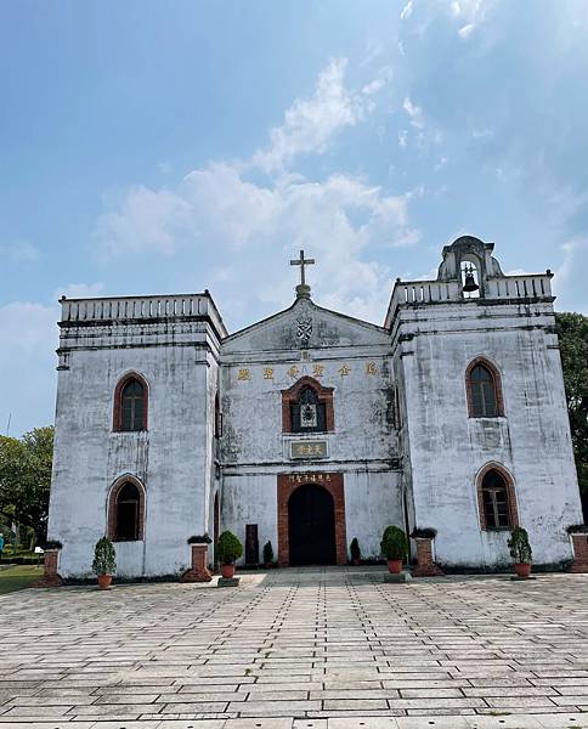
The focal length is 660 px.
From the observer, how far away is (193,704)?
5.12 metres

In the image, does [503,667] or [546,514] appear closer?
[503,667]

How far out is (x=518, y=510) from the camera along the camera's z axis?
1645 centimetres

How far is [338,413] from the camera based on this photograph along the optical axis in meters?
19.4

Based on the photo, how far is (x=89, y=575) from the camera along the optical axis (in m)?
16.7

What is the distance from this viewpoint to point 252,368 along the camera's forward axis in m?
20.0

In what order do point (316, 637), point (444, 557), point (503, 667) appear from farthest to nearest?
point (444, 557), point (316, 637), point (503, 667)

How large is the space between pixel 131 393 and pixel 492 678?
1406 cm

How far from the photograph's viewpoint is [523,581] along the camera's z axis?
14453mm

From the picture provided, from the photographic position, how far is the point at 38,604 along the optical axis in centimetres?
1266

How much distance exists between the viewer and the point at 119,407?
1795 cm

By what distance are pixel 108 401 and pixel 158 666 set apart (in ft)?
39.6

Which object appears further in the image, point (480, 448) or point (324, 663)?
point (480, 448)

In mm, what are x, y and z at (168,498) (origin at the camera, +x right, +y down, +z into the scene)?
(-3248, 3468, 16922)

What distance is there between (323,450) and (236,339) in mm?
4360

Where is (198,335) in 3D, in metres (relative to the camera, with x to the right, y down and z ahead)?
(-2.64, -0.79, 18.14)

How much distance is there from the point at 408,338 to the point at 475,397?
2371 mm

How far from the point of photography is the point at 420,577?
1581 centimetres

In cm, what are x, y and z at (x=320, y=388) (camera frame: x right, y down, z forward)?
(78, 71, 1958)

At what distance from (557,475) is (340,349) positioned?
23.0ft

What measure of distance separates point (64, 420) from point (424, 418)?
379 inches

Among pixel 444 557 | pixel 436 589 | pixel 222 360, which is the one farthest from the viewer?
pixel 222 360
